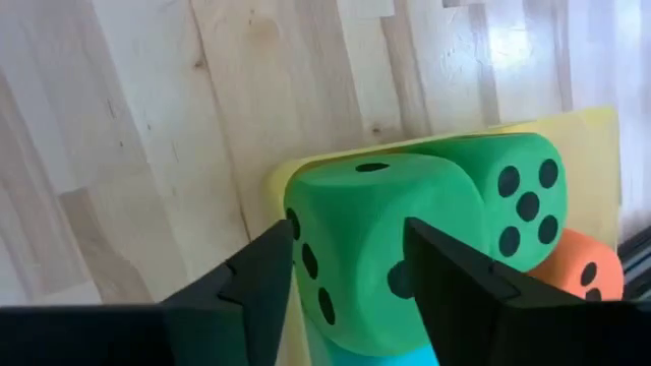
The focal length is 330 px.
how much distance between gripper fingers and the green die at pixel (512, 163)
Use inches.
4.4
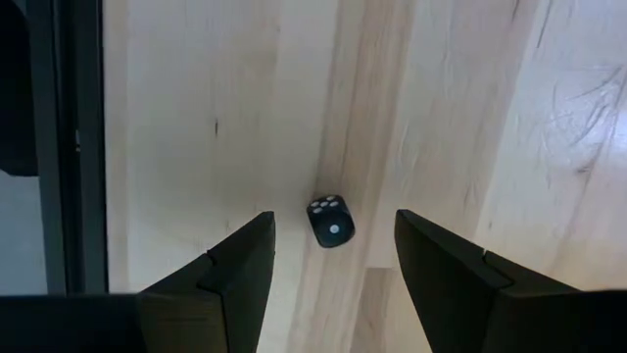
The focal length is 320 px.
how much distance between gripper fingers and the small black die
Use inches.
0.3
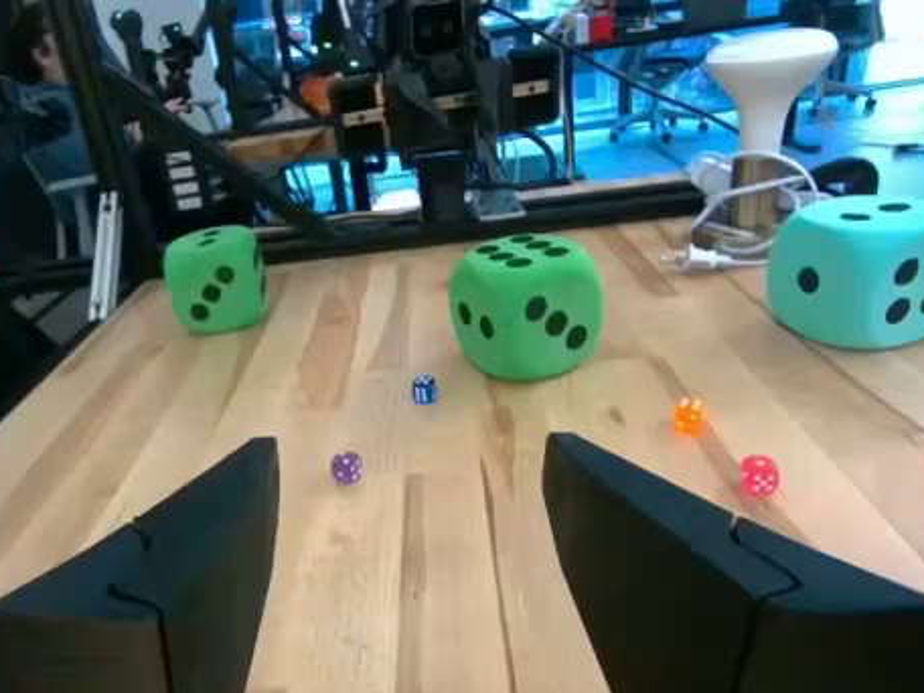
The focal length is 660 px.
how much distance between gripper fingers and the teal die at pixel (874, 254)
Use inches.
16.2
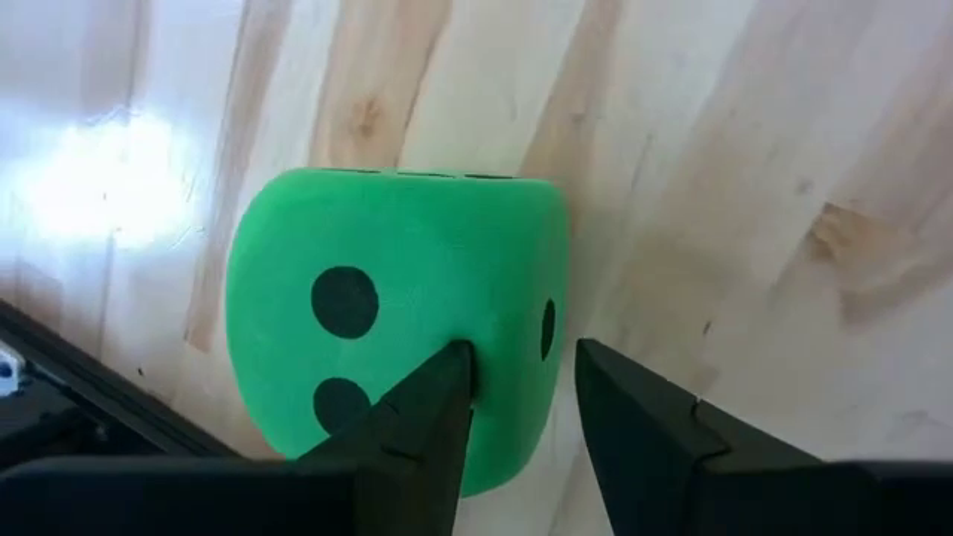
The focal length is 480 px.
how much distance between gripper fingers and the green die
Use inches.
1.5
